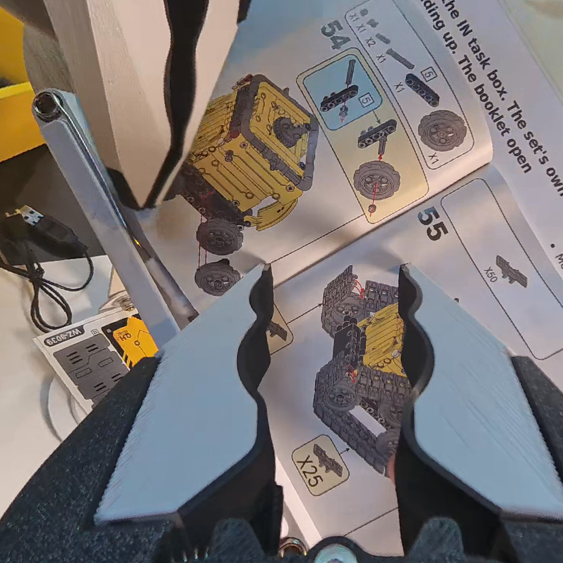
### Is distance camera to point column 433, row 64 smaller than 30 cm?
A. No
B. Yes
B

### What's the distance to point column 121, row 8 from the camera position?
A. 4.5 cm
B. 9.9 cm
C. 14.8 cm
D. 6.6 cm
B

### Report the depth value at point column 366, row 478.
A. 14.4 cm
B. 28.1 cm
A

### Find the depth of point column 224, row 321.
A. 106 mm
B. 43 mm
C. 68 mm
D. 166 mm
A

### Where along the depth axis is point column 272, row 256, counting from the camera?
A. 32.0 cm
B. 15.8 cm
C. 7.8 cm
B

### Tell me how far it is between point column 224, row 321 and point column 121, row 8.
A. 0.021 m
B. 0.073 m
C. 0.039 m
B

